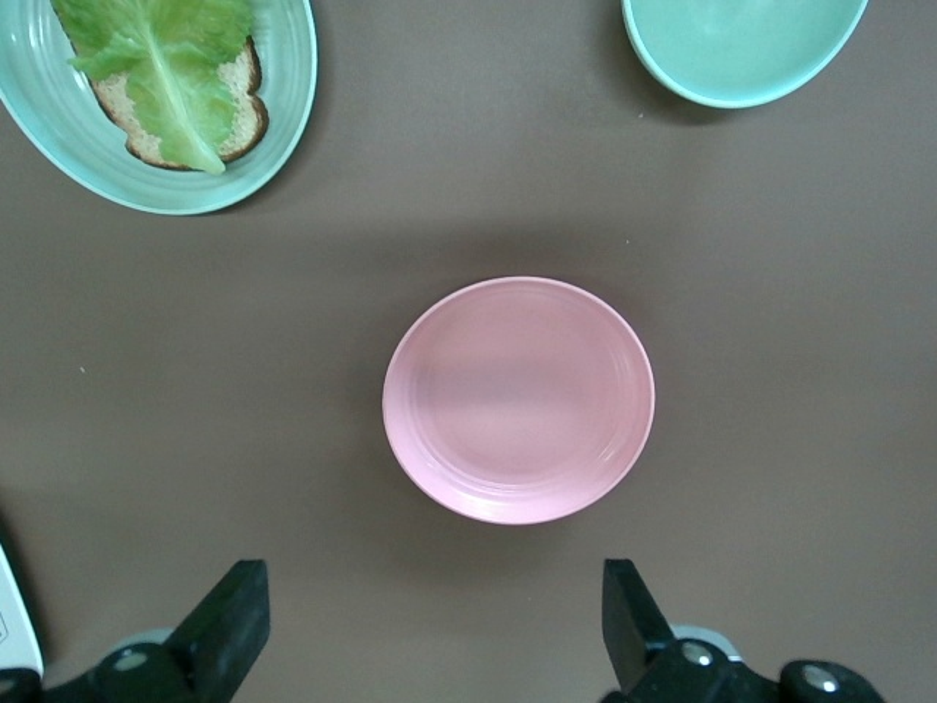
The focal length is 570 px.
The pink plate at column 519, row 384 doesn't move. Which way, right or left, does the blue plate at column 721, row 51 need to travel in the image to reach it?
A) right
B) left

B

is a 9 centimeters opening between the fingers wide enough for the pink plate at column 519, row 384?
A) No
B) Yes

A

If the robot picked up the pink plate at column 519, row 384 and carried it over to the blue plate at column 721, row 51, would it move up or down in the image?
A) up
B) down

A

